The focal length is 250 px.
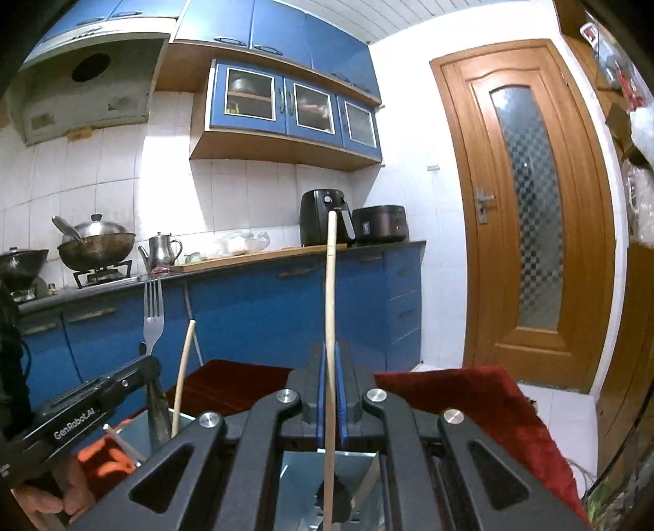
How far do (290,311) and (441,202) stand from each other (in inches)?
40.31

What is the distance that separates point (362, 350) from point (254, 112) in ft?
3.79

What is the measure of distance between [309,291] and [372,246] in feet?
1.20

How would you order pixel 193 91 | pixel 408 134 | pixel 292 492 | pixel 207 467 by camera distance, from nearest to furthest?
pixel 207 467, pixel 292 492, pixel 193 91, pixel 408 134

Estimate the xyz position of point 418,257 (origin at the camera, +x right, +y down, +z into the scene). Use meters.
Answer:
(0.525, -0.154, 1.382)

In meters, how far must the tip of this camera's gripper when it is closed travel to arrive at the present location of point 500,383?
0.31

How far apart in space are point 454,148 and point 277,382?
54.59 inches

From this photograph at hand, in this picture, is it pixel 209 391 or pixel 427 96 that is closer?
pixel 209 391

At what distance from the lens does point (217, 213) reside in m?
1.10

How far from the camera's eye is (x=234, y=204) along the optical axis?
45.36 inches

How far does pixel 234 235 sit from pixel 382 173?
99.4 centimetres

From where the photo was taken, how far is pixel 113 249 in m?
0.56

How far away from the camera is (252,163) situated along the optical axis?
1.19 m

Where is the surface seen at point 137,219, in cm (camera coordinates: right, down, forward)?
(-83.1, -27.9, 84.0)

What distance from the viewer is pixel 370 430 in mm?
67

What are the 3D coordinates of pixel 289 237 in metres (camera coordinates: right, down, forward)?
(-0.213, -0.257, 1.383)

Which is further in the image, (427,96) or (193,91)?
(427,96)

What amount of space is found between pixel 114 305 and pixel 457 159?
5.152ft

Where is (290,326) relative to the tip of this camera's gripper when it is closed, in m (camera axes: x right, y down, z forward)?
(-0.124, 0.107, 0.699)

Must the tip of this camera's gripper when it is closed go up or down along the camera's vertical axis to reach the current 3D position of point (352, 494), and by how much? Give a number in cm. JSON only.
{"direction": "down", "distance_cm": 9.4}

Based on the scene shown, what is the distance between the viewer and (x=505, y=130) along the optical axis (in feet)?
2.82

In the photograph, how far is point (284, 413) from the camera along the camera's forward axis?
7.1 cm

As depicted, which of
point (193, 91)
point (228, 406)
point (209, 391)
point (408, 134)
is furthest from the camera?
point (408, 134)

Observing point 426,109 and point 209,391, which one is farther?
point 426,109

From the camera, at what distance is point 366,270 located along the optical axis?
1.07 meters

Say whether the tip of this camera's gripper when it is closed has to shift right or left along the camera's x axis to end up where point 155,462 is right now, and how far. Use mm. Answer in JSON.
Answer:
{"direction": "left", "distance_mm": 48}

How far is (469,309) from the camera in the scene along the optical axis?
1.23 meters
